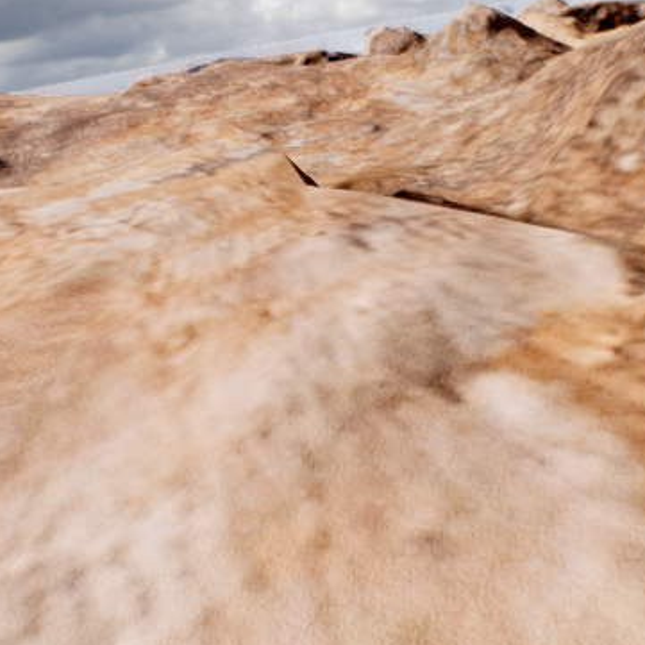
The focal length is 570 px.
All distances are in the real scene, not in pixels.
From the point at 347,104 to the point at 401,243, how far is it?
15.2 metres

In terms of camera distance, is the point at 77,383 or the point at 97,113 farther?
the point at 97,113

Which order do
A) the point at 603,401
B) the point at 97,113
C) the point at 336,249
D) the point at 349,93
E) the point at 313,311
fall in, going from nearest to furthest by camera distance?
1. the point at 603,401
2. the point at 313,311
3. the point at 336,249
4. the point at 97,113
5. the point at 349,93

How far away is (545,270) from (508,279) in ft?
1.04

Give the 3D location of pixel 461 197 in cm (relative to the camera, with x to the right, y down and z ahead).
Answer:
(177, -161, 706)

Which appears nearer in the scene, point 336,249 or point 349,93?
point 336,249

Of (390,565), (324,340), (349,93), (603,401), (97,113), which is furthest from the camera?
(349,93)

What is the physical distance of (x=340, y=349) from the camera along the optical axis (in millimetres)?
3462

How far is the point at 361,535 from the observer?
7.84 feet

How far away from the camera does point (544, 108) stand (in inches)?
305

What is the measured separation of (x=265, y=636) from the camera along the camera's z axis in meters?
2.14

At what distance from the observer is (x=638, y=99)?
5730 millimetres

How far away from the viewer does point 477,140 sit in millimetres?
8551

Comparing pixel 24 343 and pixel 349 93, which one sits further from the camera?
pixel 349 93

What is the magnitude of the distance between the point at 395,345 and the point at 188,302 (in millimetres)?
1662

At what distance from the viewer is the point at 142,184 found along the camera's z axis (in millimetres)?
7206

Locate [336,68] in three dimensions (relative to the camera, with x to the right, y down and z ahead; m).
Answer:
(0.63, -11.24, 23.76)

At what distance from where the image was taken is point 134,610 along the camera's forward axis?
2.31 metres

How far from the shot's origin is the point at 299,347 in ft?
11.6

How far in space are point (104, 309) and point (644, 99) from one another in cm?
567

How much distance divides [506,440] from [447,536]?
1.87 ft

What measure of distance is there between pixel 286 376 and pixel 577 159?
447 centimetres

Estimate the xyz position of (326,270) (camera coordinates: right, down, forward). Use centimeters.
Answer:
(3, -42, 439)
